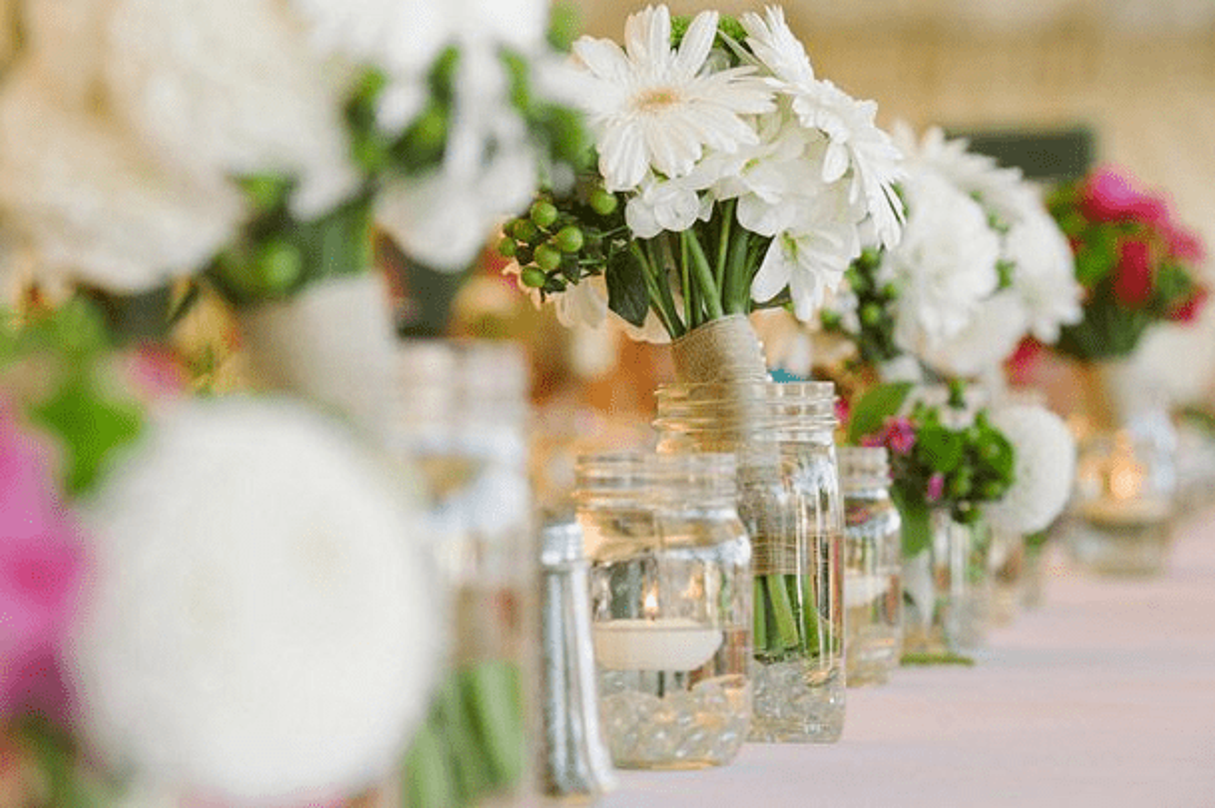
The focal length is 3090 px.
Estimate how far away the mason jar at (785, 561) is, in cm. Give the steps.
Endpoints: (742, 384), (769, 741)
Real size: about 16.6 cm
Apparent size = sqrt((769 - 742)^2 + (741 - 384)^2) = 358 px
Distance from the camera = focal length * real size / apparent size = 3090 * 16.6 / 358 = 143.3 cm
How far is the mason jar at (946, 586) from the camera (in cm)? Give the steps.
Endpoints: (945, 508), (942, 663)
Real size: about 9.2 cm
Apparent size = sqrt((945 - 942)^2 + (663 - 508)^2) = 155 px
Distance from the camera = focal length * real size / apparent size = 3090 * 9.2 / 155 = 183.4 cm
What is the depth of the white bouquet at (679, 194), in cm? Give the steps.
Endpoints: (502, 226), (903, 226)
Real size: about 18.7 cm
Apparent size = 903 - 502 = 401 px
Distance from the camera = focal length * real size / apparent size = 3090 * 18.7 / 401 = 144.1 cm
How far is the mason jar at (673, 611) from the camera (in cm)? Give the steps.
Endpoints: (653, 452), (689, 769)
Real size: about 13.2 cm
Apparent size = sqrt((689 - 653)^2 + (769 - 452)^2) = 319 px
Distance from the camera = focal length * real size / apparent size = 3090 * 13.2 / 319 = 127.9 cm
